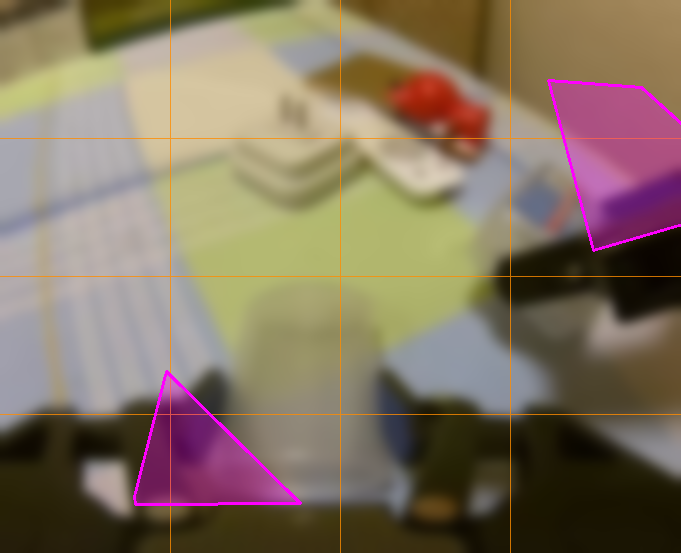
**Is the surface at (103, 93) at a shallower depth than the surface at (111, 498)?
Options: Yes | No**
No

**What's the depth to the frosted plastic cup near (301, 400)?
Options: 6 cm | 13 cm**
13 cm

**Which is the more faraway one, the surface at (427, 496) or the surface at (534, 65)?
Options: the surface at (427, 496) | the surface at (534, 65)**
the surface at (534, 65)

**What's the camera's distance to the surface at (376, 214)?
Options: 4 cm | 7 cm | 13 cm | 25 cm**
25 cm

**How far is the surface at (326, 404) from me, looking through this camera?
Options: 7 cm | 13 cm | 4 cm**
13 cm

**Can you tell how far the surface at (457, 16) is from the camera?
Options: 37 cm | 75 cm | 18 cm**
75 cm

